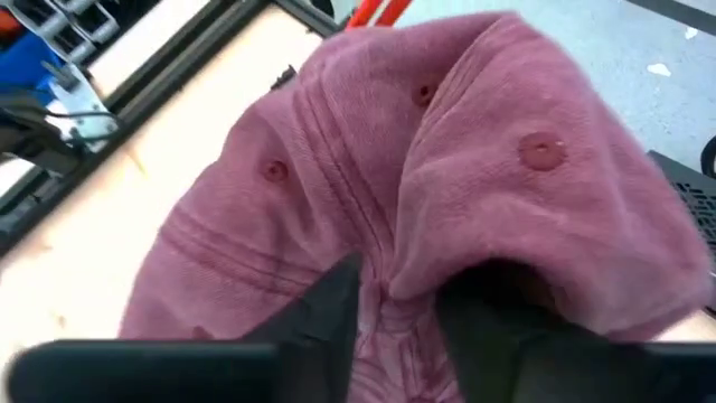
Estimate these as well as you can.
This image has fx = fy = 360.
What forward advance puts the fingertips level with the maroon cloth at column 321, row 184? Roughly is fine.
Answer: 0.02 meters
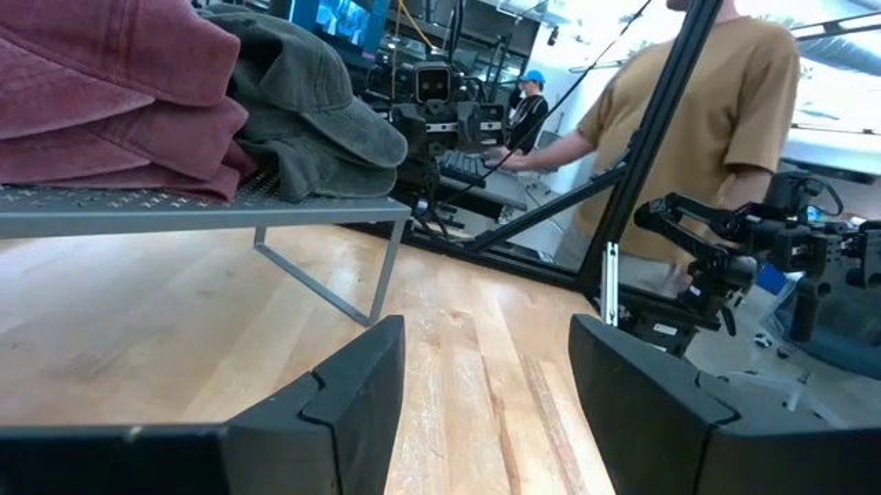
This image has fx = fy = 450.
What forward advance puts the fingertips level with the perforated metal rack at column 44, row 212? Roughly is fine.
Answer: 0.11 meters
